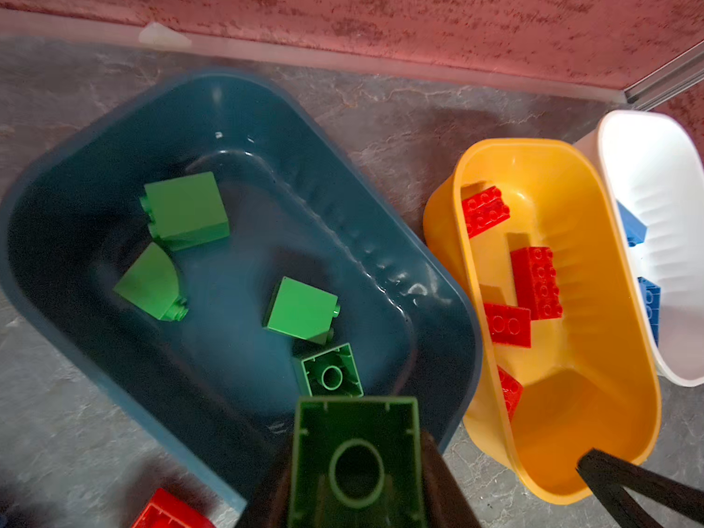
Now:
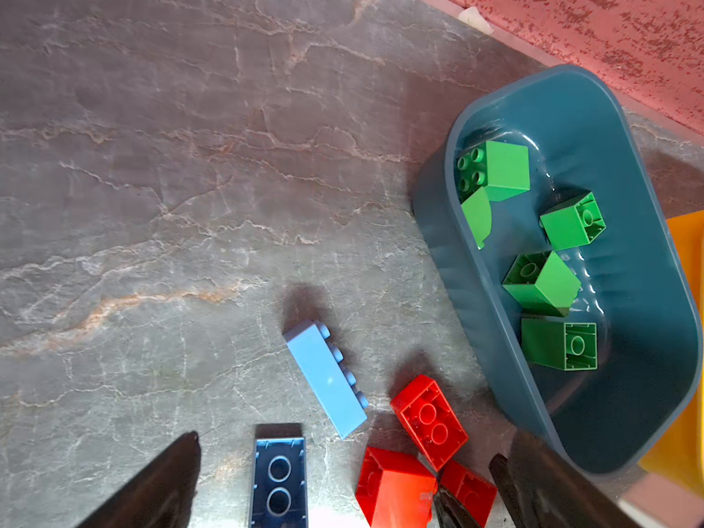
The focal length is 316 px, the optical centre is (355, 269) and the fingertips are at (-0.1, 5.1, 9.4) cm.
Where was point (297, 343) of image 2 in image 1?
out of view
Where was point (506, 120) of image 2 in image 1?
[197, 145]
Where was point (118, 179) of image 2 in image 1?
out of view
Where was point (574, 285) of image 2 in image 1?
[331, 304]
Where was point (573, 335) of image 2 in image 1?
[323, 368]
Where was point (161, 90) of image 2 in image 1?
out of view
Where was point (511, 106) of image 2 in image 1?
[153, 134]
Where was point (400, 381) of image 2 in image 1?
[136, 506]
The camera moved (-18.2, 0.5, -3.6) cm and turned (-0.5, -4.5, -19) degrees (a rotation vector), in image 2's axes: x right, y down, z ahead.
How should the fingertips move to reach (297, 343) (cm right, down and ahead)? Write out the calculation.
Same point in image 1: out of view, so can't triangulate
Depth by eye ≈ 18.1 cm
Right of the camera ≈ -3.3 cm
Down from the camera ≈ 4.0 cm
Offset = (right, down, depth) − fingertips = (-3.3, 4.0, 18.1) − (-0.1, 5.1, 9.4) = (-3.2, -1.1, 8.7) cm
Would closing now pinch that exact spot? no
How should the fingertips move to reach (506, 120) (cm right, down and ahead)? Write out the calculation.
Same point in image 1: (197, 145)
Lens distortion: small
With the camera's turn undone = (197, 145) rotated by (0.5, 4.5, 19) degrees = (273, 106)
Shift in x = 273 − 506 = -233 px
Pixels from centre = 273 − 355 = -82 px
Depth = (focal length × move right − pixels from centre × move ahead) ÷ shift = (316 × (-18.2) − (-82) × (-3.6)) ÷ (-233) = (-5751.2 − 295.2) ÷ (-233) = -6046.4 ÷ (-233) = 26.0 cm
Right of the camera ≈ 12.5 cm
Down from the camera ≈ -11.4 cm
Offset = (right, down, depth) − fingertips = (12.5, -11.4, 26.0) − (-0.1, 5.1, 9.4) = (12.6, -16.5, 16.6) cm
Would closing now pinch that exact spot? no
